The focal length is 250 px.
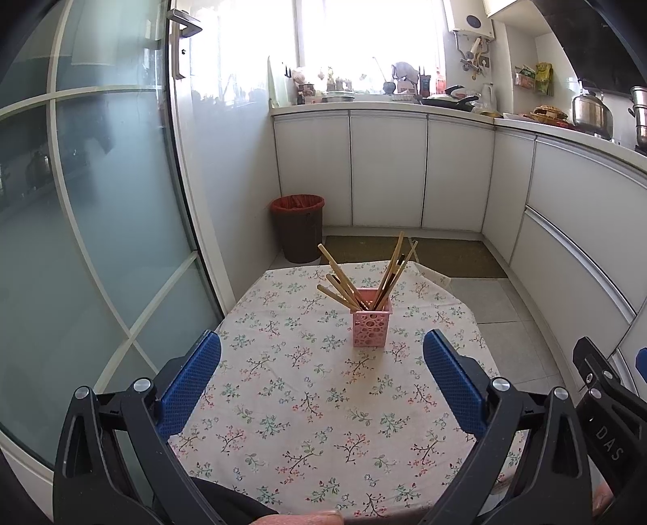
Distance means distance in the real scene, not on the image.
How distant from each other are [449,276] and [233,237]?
0.978 m

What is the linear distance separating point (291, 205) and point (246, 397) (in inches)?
42.00

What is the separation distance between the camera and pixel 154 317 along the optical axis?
36.2 centimetres

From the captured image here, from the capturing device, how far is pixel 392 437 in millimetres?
318

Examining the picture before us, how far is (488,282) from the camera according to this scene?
1.029 metres

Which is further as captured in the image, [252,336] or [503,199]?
[503,199]

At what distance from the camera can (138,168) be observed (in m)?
0.309

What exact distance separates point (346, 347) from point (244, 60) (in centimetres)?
111.0

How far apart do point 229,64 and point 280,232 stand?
2.709ft

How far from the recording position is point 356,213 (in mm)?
1378

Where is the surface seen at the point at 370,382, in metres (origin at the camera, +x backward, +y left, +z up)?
(-0.417, -0.086, -0.219)

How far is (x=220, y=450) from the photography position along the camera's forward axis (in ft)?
0.978

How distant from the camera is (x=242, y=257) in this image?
957 mm

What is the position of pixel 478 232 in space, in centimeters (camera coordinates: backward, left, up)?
(-131.0, -94.7, 19.3)

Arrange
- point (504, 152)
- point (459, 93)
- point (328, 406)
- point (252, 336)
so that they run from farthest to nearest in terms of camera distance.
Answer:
point (459, 93) > point (504, 152) > point (252, 336) > point (328, 406)

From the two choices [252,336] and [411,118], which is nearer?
[252,336]

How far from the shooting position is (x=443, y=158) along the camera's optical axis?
112.1cm

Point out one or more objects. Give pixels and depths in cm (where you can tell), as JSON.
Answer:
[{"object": "brown bin", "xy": [298, 228], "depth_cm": 116.2}, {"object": "pink holder", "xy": [371, 323], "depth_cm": 45.8}, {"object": "frosted glass door", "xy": [101, 202]}, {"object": "bench", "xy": [283, 404], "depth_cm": 38.7}]
